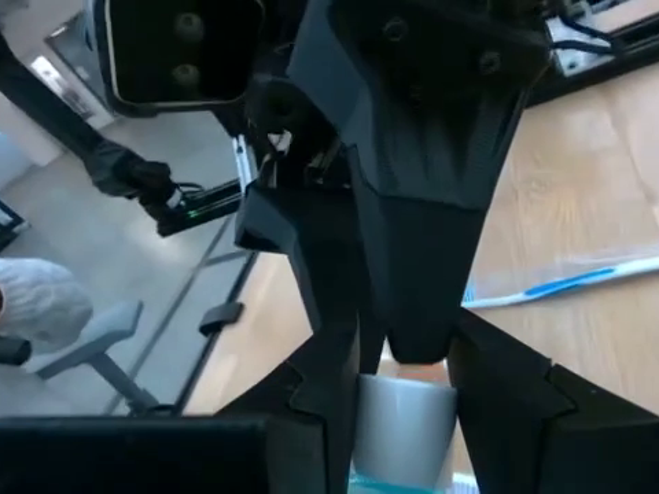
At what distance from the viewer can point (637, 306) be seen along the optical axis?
0.874 ft

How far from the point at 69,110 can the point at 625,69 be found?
70.8 centimetres

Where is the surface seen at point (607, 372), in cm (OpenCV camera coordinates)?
(16.4, 7.4, 24.8)

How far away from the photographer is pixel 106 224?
384.1 cm

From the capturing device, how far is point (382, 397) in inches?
3.46

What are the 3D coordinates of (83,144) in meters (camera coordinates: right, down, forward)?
(-0.352, -0.146, 0.656)

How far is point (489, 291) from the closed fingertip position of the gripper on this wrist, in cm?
25.7

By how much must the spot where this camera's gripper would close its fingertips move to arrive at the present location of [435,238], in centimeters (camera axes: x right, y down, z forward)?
(0.6, -2.2, -1.2)

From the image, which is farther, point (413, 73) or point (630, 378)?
point (630, 378)

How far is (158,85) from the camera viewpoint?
14.0 centimetres

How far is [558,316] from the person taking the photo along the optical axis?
0.292 metres

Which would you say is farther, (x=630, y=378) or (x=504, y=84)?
(x=630, y=378)

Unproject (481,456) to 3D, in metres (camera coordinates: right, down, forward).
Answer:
(0.028, 0.038, 0.079)

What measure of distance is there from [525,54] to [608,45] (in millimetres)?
456

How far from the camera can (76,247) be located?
3.770 meters

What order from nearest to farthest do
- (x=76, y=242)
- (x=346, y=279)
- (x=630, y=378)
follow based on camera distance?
(x=346, y=279) < (x=630, y=378) < (x=76, y=242)

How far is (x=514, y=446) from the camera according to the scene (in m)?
0.066

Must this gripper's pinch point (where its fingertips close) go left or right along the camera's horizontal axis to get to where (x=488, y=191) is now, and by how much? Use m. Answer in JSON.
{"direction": "right", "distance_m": 0.019}

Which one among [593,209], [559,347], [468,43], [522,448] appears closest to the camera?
[522,448]

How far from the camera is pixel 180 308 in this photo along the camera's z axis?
7.580 feet

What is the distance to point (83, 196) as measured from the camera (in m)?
4.499

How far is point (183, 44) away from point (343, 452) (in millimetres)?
119

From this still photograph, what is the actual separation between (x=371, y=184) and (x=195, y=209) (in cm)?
71.6

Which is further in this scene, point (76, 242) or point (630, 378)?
point (76, 242)

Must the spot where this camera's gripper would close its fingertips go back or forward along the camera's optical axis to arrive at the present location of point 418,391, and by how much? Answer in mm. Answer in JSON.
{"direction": "back", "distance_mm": 20}

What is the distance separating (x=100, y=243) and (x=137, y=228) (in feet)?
1.257

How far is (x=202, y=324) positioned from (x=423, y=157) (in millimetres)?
469
